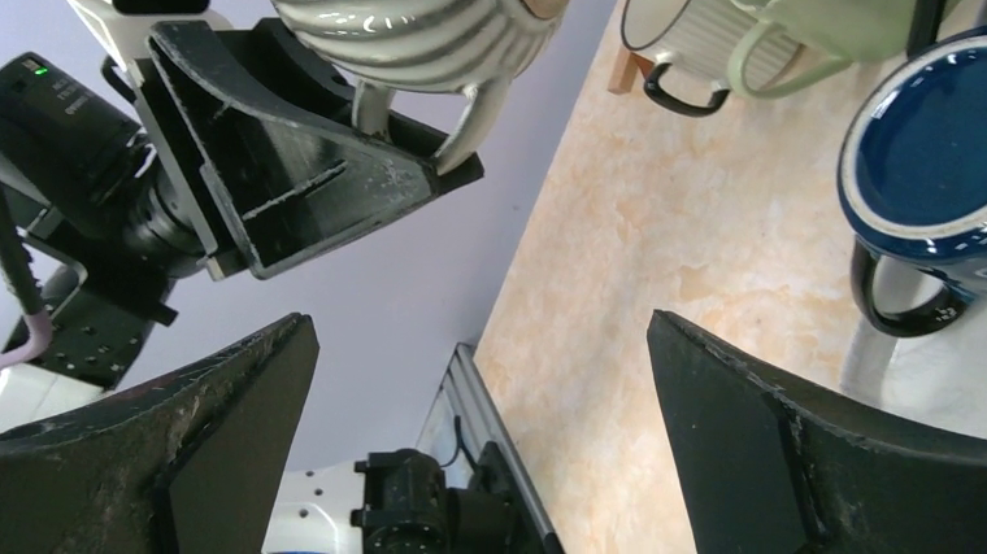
the glossy dark-blue mug forward offset from the jaw tips along the approach axis (cm) ... 6
the glossy dark-blue mug left/right of gripper ... right
